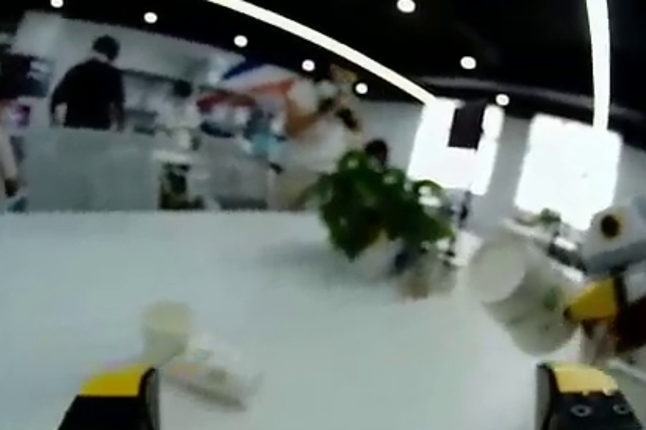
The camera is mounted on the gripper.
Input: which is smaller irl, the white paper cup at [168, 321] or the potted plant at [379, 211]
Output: white paper cup
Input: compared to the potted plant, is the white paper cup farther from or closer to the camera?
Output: closer
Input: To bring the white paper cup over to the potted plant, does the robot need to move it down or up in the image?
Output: up
